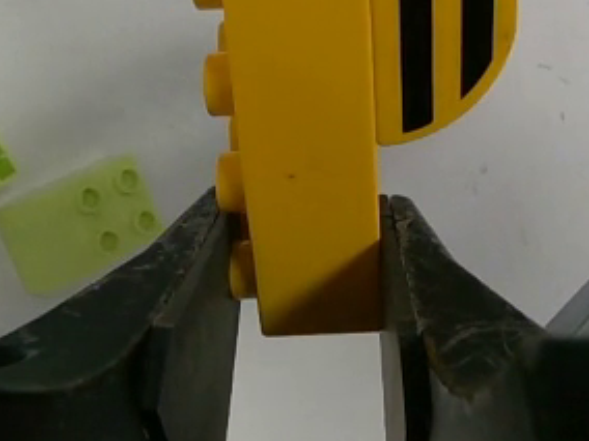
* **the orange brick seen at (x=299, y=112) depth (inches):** 4.1
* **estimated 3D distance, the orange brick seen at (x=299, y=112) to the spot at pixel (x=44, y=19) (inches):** 8.6
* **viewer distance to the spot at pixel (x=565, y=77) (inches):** 21.1
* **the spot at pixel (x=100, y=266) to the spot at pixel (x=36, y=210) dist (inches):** 1.1
